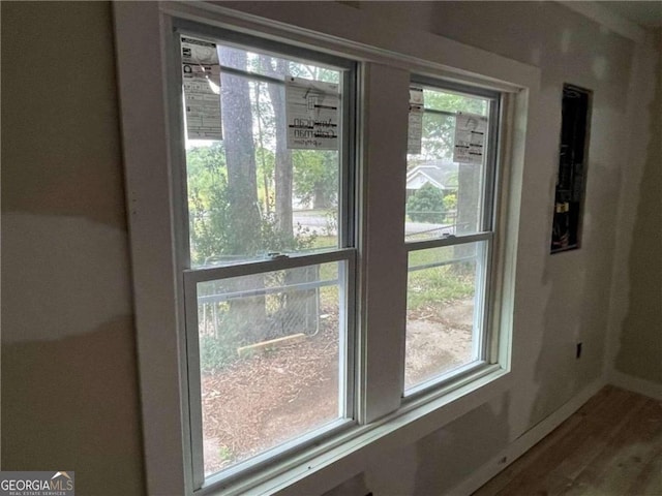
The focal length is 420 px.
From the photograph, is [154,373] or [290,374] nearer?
[154,373]

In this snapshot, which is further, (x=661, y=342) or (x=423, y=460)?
(x=661, y=342)

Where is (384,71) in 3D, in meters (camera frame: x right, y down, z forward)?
(0.20, -0.65, 1.53)

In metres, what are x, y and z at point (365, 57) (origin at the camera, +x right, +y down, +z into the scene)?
(0.12, -0.67, 1.47)

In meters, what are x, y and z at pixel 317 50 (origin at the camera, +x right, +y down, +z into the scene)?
(-0.05, -0.66, 1.39)

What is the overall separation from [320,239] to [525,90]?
4.46 ft

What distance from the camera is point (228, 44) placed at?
1242 mm

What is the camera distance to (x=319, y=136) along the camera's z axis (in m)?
1.47

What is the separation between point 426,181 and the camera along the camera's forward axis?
187 centimetres

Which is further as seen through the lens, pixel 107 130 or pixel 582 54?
pixel 582 54

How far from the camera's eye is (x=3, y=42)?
0.86 metres

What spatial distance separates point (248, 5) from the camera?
3.76ft

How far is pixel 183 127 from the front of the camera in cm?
118

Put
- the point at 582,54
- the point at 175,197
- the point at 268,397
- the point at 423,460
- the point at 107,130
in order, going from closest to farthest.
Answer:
the point at 107,130 < the point at 175,197 < the point at 268,397 < the point at 423,460 < the point at 582,54

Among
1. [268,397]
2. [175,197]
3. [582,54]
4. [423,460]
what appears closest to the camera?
[175,197]

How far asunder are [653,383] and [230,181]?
11.7 feet

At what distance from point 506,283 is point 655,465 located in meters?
1.43

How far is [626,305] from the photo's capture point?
321cm

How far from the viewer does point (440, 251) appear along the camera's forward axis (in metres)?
1.99

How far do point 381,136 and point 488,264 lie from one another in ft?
3.43

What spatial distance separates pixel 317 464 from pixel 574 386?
7.56ft

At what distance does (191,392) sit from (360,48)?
1.26m

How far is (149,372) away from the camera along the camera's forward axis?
110 cm
